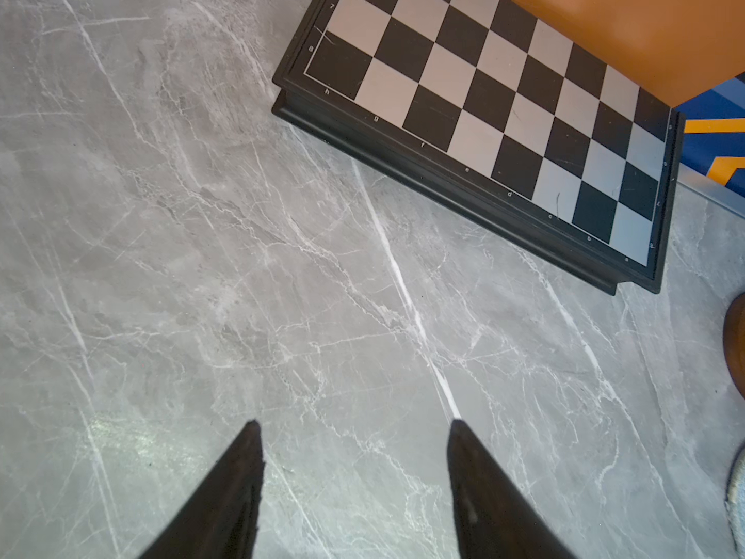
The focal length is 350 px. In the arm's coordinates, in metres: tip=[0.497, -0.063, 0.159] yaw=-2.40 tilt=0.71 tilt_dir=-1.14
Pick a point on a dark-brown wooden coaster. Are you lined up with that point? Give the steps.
Dark-brown wooden coaster: at (744, 358)
Going straight down, the gripper lands at: (297, 372)
Error right in the image ≈ 0.396 m
Error up in the image ≈ -0.002 m
Image right, in the arm's axes = (cos(yaw), sin(yaw)) = (cos(-2.40), sin(-2.40)) = (-0.737, -0.675)
Image up, in the arm's axes = (-sin(yaw), cos(yaw)) = (0.675, -0.737)
Move = error right × image right + error up × image up = 0.396 × (-0.737, -0.675) + (-0.002) × (0.675, -0.737) = (-0.293, -0.266) m
New position = tip + move = (0.497, -0.063) + (-0.293, -0.266) = (0.204, -0.329) m
Length of the move = √((-0.293)² + (-0.266)²) = 0.396 m
Lined up (within 0.02 m)? 0.396 ≥ 0.02, so no
